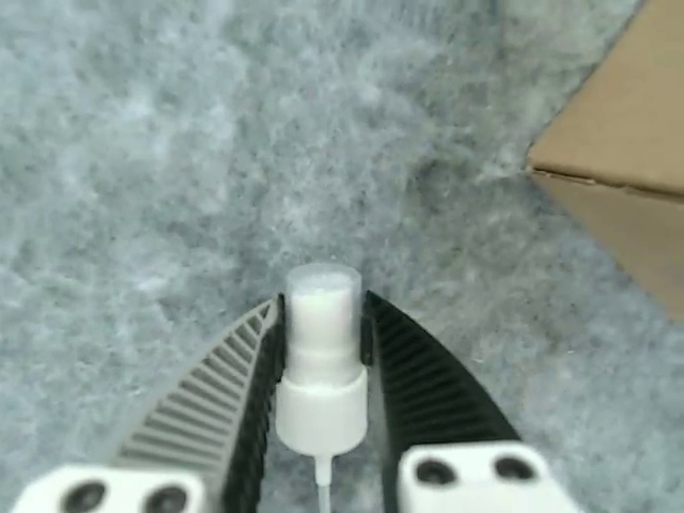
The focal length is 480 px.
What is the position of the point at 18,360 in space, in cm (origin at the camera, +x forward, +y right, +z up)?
(12.3, -8.2, -2.5)

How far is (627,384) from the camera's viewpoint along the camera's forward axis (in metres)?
0.153

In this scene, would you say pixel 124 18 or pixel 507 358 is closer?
pixel 124 18

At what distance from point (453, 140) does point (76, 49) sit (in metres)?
0.090

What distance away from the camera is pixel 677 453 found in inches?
6.41

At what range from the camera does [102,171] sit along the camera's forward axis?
0.113 meters

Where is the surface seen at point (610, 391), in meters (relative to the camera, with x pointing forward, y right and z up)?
(0.153, 0.085, -0.041)

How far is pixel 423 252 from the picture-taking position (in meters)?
0.132

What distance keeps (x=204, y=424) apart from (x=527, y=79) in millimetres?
109

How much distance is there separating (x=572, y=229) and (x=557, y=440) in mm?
69

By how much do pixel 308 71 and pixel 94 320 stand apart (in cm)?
8.2

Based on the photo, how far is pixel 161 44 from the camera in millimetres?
108

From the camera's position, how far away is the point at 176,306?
125mm

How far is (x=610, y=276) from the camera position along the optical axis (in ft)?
0.468

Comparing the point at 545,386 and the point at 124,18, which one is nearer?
the point at 124,18

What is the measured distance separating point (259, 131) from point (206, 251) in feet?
0.107

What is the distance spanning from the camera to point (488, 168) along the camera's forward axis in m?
0.127

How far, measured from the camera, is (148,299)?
0.124 m

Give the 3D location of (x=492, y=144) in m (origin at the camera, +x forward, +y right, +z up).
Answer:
(0.125, 0.039, 0.030)
